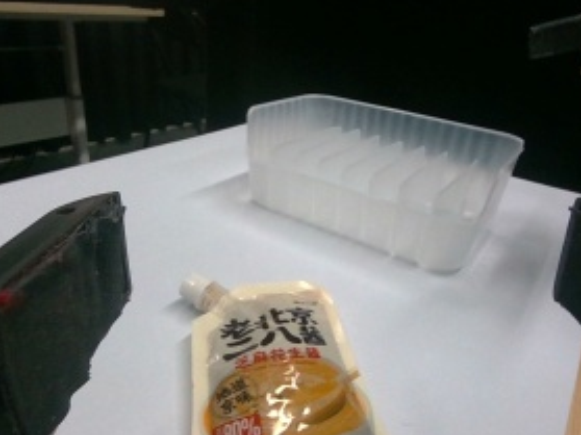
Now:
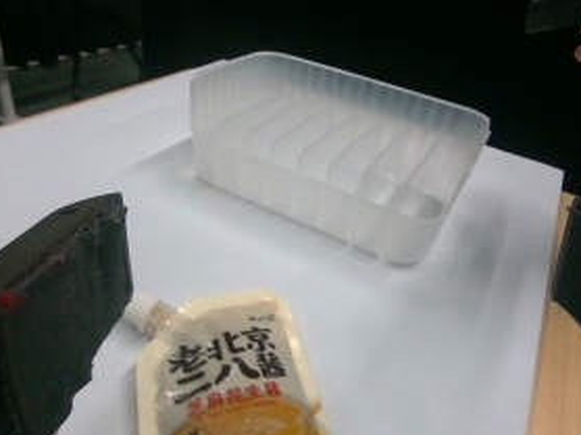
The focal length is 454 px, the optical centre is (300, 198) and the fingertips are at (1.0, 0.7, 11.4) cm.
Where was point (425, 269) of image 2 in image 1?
[466, 277]
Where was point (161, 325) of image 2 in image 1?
[215, 301]
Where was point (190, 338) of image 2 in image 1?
[240, 313]
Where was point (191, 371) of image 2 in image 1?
[240, 337]
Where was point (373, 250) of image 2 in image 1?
[414, 259]
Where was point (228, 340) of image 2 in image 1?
[273, 314]
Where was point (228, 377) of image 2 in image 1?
[272, 341]
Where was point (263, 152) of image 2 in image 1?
[310, 170]
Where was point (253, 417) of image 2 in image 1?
[293, 371]
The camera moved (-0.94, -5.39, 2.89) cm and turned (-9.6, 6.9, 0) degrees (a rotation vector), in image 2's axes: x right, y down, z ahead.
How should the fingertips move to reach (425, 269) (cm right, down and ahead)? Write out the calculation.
Same point in image 1: (466, 277)
Lens distortion: small
With the camera's turn undone = (466, 277) rotated by (9.6, -6.9, 0) degrees = (404, 199)
Disparity in y = 199 - 269 = -70 px
Pixels from centre = 199 - 198 = 1 px
Depth = (focal length × move down - pixels from centre × move ahead) / disparity = (454 × (-5.39) - 1 × 2.89) / (-70) = (-2447.06 - 2.89) / (-70) = -2449.95 / (-70) = 35.0 cm
Right of the camera = (x - centre x) × depth / focal length = (425 - 300) × 35.0 / 454 = 9.6 cm
Down from the camera = (y - centre y) × depth / focal length = (269 - 198) × 35.0 / 454 = 5.5 cm
From the fingertips = (right, down, depth) - fingertips = (9.6, 5.5, 35.0) - (1.0, 0.7, 11.4) = (8.6, 4.8, 23.6) cm
Between the fingers? no
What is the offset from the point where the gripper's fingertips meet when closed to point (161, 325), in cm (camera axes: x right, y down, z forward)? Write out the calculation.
Same point in image 1: (215, 301)
Lens distortion: small
With the camera's turn undone = (215, 301) rotated by (9.6, -6.9, 0) degrees = (159, 225)
Disparity in y = 225 - 325 = -100 px
Pixels from centre = 225 - 198 = 27 px
Depth = (focal length × move down - pixels from centre × move ahead) / disparity = (454 × (-5.39) - 27 × 2.89) / (-100) = (-2447.06 - 78.03) / (-100) = -2525.09 / (-100) = 25.3 cm
Right of the camera = (x - centre x) × depth / focal length = (161 - 300) × 25.3 / 454 = -7.7 cm
Down from the camera = (y - centre y) × depth / focal length = (325 - 198) × 25.3 / 454 = 7.1 cm
From the fingertips = (right, down, depth) - fingertips = (-7.7, 7.1, 25.3) - (1.0, 0.7, 11.4) = (-8.7, 6.4, 13.9) cm
Between the fingers? no
